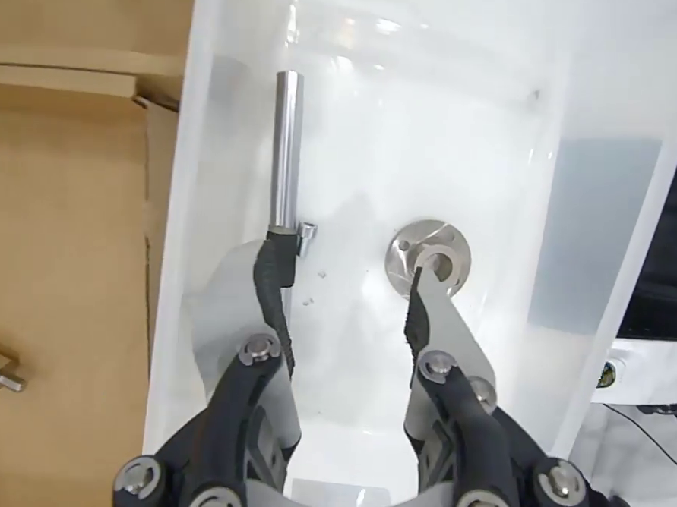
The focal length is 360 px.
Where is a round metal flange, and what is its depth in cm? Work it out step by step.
Pixel: (437, 246)
Edge pixels: (385, 260), (470, 256)
Size in the image = sqrt((470 - 385)**2 + (260 - 256)**2) = 85 px
Real size ~ 5.8 cm
Distance = focal length * real size / size in the image = 360 * 5.8 / 85 = 24.6 cm
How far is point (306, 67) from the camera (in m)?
0.21
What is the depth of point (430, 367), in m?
0.09
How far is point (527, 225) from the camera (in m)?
0.24
